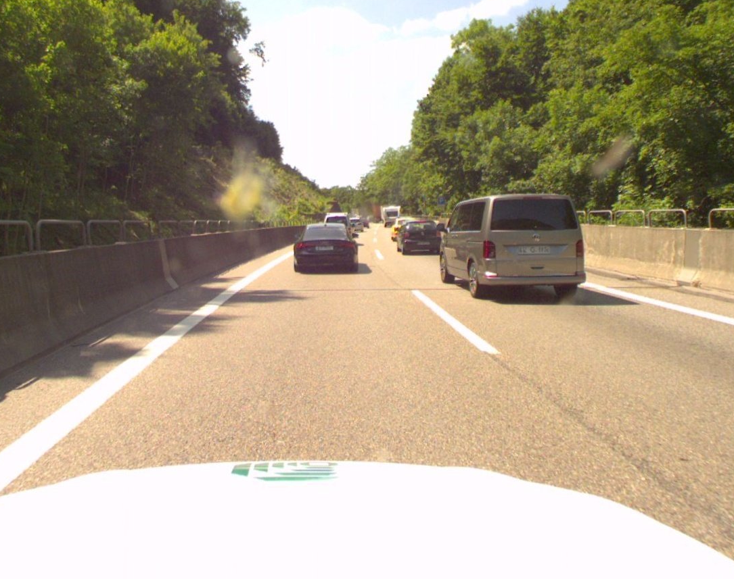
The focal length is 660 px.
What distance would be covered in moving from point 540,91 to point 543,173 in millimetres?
24673

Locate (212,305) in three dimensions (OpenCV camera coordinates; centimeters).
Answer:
(-287, 27, 1173)

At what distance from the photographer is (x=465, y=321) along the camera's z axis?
32.4 ft

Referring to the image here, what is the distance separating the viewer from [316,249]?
58.6ft

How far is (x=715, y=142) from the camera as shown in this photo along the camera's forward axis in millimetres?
25994

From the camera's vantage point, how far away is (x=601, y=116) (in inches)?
1138

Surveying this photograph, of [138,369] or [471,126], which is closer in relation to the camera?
[138,369]

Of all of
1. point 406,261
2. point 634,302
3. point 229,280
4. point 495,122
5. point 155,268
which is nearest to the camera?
point 634,302

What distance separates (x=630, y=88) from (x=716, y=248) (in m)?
19.1

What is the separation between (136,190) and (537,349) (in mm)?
57490

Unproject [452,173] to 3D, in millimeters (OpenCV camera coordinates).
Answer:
(9066, -13004, 74370)

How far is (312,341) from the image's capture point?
8.27 metres

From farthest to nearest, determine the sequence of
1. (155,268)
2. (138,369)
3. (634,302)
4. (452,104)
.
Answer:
(452,104) → (155,268) → (634,302) → (138,369)

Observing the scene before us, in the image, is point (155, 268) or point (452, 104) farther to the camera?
point (452, 104)

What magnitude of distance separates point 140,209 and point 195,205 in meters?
6.69

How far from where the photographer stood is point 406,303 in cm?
1198

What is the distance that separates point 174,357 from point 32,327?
5.59 feet

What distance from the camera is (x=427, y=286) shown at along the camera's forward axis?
15.0 meters

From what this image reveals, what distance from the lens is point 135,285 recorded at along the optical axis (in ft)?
38.1

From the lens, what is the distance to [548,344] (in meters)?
8.22

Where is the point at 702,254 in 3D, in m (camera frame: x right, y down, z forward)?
(6.70, -0.79, 14.55)

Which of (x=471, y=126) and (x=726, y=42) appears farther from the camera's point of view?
(x=471, y=126)

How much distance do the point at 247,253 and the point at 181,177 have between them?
41432 mm
